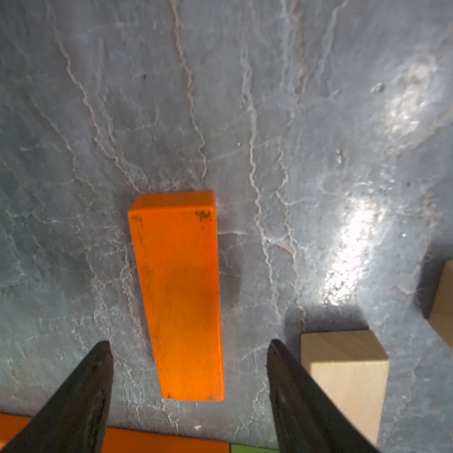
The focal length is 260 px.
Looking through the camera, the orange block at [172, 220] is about 8.7 cm away.
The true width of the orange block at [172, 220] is 2.9 cm.
